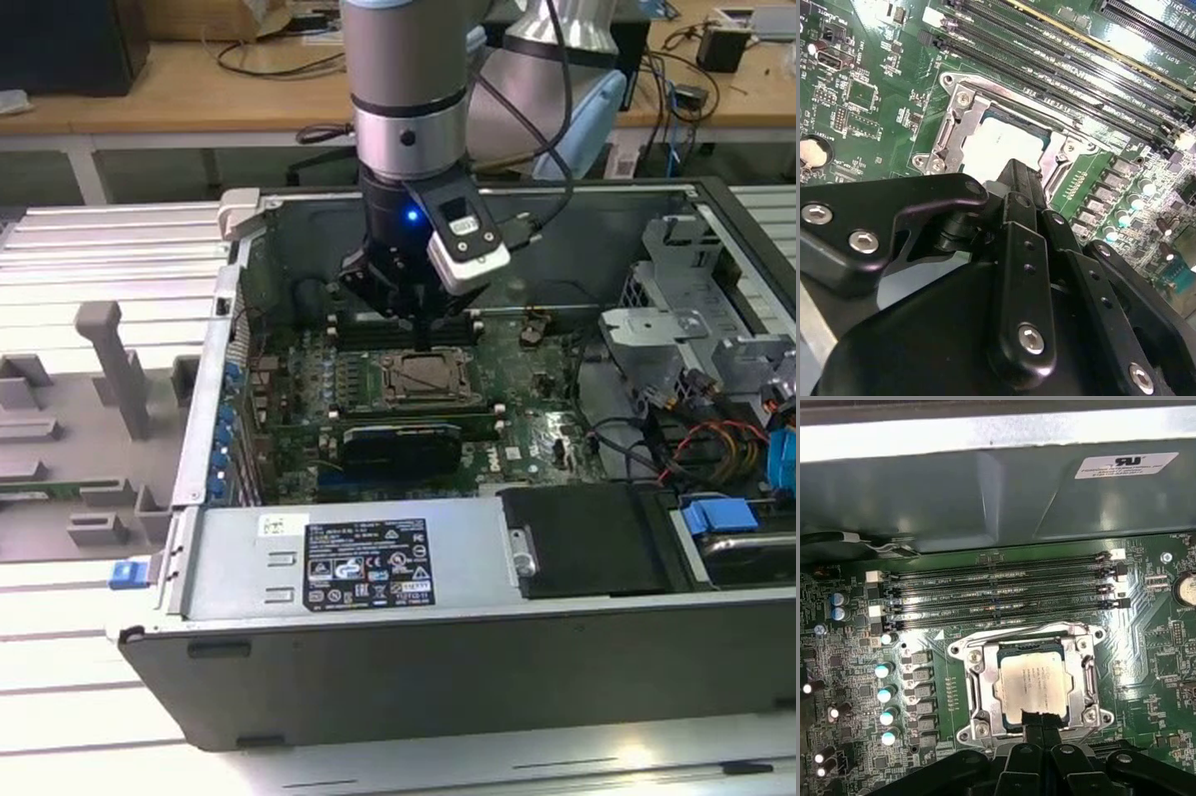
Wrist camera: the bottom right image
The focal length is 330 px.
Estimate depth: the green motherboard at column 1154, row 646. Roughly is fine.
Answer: about 0.22 m
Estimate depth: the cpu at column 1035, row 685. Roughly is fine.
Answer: about 0.21 m
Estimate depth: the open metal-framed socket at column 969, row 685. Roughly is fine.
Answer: about 0.21 m
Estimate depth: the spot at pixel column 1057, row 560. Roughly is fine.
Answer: about 0.21 m
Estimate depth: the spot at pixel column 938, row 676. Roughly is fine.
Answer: about 0.21 m
